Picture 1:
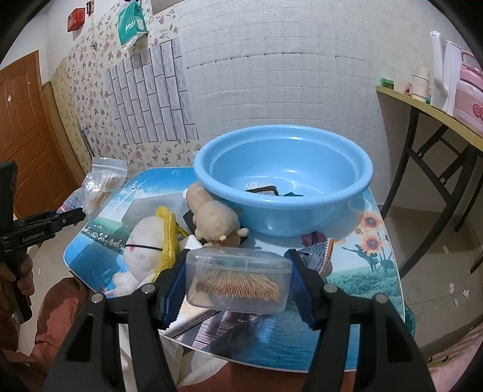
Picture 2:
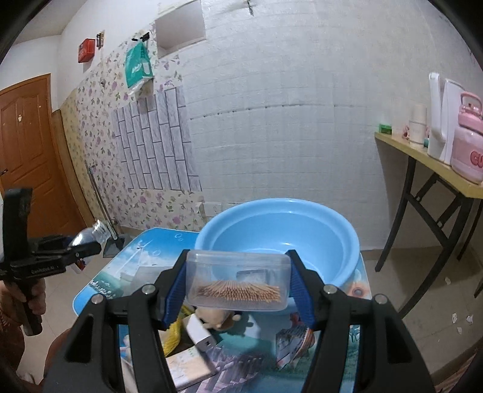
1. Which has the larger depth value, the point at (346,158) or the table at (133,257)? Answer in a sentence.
Seen from the camera, of the point at (346,158) and the table at (133,257) the further one is the point at (346,158).
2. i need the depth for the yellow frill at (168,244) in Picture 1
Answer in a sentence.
The yellow frill at (168,244) in Picture 1 has a depth from the camera of 17.5 centimetres.
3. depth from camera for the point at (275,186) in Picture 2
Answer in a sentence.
The camera depth at the point at (275,186) in Picture 2 is 87.9 centimetres.
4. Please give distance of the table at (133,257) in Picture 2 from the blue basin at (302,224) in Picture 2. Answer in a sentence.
Measured point to point, the table at (133,257) in Picture 2 and the blue basin at (302,224) in Picture 2 are 41.0 centimetres apart.
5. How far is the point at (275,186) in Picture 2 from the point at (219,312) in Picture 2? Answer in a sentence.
Measured in 3D, the distance from the point at (275,186) in Picture 2 to the point at (219,312) in Picture 2 is 75.2 centimetres.
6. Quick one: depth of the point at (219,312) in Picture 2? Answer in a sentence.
The point at (219,312) in Picture 2 is at a depth of 18.2 centimetres.
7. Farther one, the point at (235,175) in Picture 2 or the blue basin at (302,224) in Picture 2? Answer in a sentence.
Seen from the camera, of the point at (235,175) in Picture 2 and the blue basin at (302,224) in Picture 2 the further one is the point at (235,175) in Picture 2.
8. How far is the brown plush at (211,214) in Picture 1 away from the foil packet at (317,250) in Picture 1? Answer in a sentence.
The Euclidean distance from the brown plush at (211,214) in Picture 1 to the foil packet at (317,250) in Picture 1 measures 11.4 centimetres.
